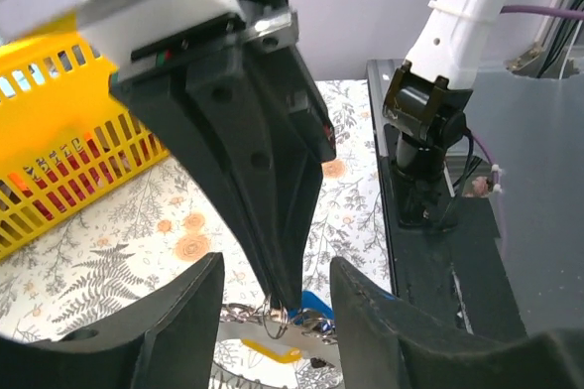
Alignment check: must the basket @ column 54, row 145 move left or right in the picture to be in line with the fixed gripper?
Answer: Right.
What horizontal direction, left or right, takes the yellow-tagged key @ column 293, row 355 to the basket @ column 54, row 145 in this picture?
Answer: Left.
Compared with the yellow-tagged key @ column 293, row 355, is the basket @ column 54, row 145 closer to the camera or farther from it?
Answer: Farther.
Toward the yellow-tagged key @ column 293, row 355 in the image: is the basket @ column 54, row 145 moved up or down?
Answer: Down.
